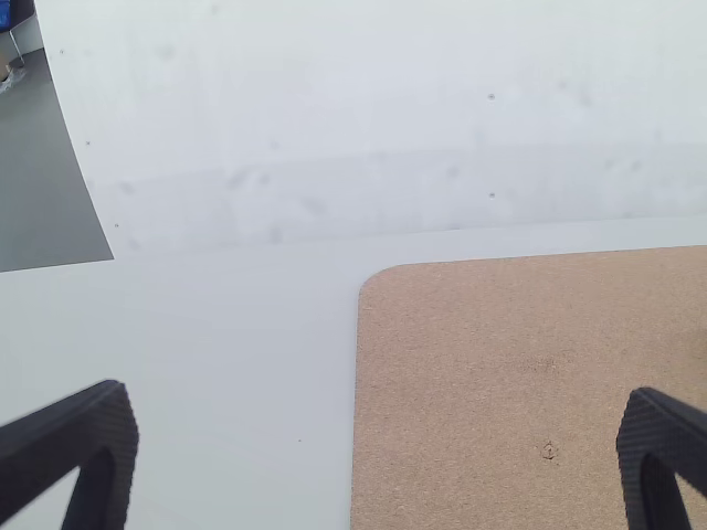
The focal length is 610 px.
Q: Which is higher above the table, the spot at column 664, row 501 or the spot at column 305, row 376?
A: The spot at column 664, row 501.
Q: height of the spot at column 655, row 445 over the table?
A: 0.240m.
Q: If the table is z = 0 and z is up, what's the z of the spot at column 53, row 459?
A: 0.260m.
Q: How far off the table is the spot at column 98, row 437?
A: 0.251m.
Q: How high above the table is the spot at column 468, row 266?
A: 0.000m.
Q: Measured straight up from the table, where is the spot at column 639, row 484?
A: 0.232m.
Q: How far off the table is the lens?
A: 0.320m.
